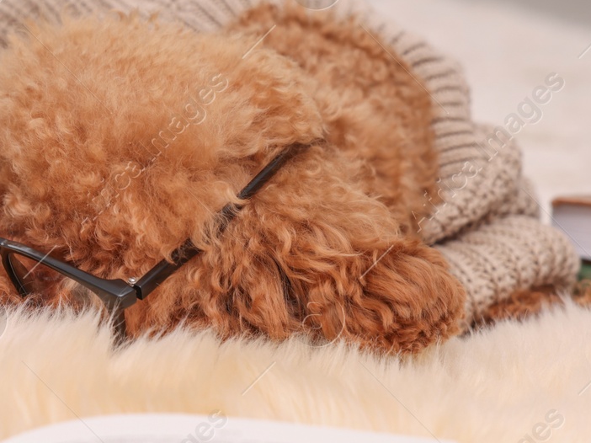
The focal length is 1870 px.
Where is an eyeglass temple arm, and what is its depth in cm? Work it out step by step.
Position in the image: (224, 214)
Edges: (136, 294), (307, 146)
Span in pixels = sqrt((307 - 136)^2 + (294 - 146)^2) = 226 px
True span: about 8.9 cm
Distance from the camera = focal length * true span / span in pixels = 1870 * 8.9 / 226 = 73.6 cm
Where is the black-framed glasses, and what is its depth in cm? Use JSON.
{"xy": [45, 264], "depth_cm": 74.2}
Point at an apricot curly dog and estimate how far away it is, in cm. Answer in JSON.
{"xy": [183, 160], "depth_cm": 73.9}
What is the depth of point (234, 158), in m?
0.751
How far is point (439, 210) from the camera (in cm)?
88.2
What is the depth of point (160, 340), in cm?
73.8
